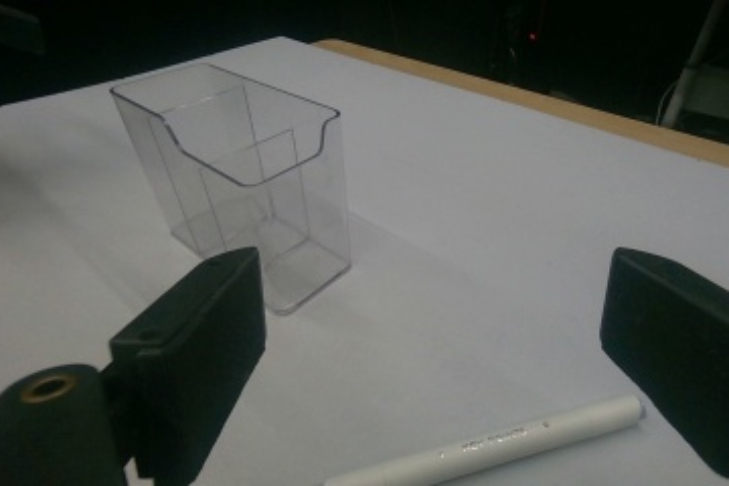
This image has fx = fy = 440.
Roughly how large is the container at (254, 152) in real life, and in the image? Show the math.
Actual span ≈ 15.9 cm
Opposite edges: (209, 65), (307, 298)
Span in pixels = sqrt((307 - 209)^2 + (298 - 65)^2) = 253 px
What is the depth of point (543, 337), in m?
0.237
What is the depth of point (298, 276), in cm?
24.6
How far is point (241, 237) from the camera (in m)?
0.220
